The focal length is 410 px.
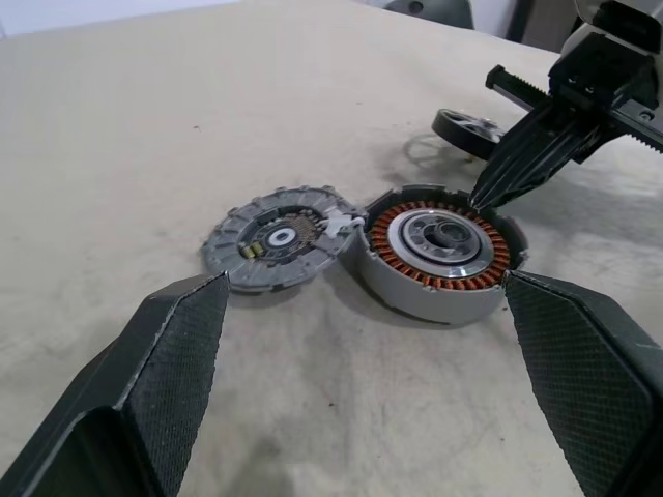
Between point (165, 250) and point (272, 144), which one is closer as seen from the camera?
point (165, 250)

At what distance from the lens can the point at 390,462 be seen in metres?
0.163

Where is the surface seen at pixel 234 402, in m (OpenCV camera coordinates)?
(-0.041, 0.067, 0.179)

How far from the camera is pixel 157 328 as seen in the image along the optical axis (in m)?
0.069

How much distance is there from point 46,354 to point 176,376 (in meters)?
0.161

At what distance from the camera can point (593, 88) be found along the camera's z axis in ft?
0.654

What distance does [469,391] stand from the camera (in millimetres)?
188

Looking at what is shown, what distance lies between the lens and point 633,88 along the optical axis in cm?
19.3

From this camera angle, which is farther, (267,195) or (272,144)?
(272,144)

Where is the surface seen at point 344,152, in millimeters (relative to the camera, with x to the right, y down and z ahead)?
(13, -82, 342)

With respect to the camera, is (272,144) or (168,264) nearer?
(168,264)

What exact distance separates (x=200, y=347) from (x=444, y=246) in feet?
0.553

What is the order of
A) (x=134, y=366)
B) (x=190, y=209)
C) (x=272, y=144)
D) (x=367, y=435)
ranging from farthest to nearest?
(x=272, y=144)
(x=190, y=209)
(x=367, y=435)
(x=134, y=366)

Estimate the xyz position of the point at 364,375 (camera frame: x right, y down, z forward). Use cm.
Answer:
(1.7, 5.9, 19.1)

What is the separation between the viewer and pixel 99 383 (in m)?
0.060

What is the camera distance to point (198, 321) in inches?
3.34

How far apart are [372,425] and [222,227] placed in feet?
0.474

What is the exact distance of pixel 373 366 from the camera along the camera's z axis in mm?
195

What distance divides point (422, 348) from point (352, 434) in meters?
0.056

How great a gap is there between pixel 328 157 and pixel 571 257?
0.192 meters

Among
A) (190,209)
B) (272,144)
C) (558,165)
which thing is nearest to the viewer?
(558,165)

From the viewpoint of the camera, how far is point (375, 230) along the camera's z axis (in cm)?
23.5

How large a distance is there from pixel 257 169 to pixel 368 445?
21.7cm
